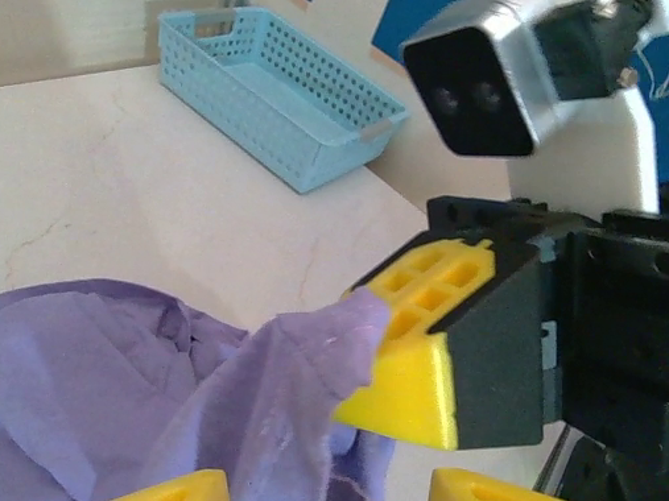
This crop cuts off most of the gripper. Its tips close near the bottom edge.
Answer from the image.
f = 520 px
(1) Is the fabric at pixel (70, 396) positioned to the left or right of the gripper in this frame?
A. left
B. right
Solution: A
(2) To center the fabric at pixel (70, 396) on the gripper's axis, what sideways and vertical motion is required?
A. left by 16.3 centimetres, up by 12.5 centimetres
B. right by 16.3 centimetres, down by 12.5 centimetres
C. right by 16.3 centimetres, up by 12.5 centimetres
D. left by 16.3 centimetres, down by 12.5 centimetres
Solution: D
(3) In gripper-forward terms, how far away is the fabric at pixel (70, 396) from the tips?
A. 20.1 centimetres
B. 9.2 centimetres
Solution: A
